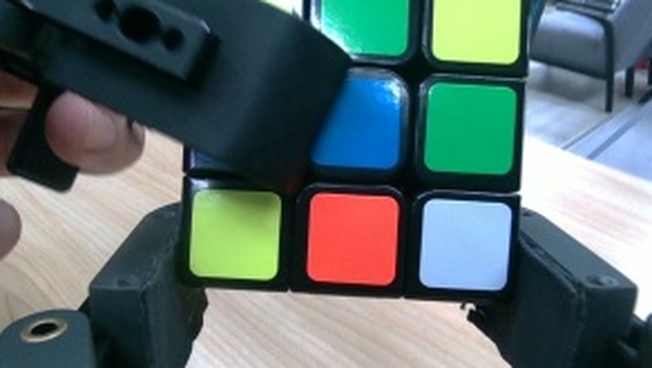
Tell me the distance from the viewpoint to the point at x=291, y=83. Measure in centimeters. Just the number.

6.8

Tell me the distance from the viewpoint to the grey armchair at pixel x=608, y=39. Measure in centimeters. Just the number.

264.4

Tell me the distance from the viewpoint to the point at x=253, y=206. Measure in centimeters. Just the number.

7.6

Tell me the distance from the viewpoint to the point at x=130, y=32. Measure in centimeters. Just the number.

6.7

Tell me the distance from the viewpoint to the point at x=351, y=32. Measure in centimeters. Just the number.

7.8

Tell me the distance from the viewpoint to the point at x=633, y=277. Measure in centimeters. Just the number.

31.1

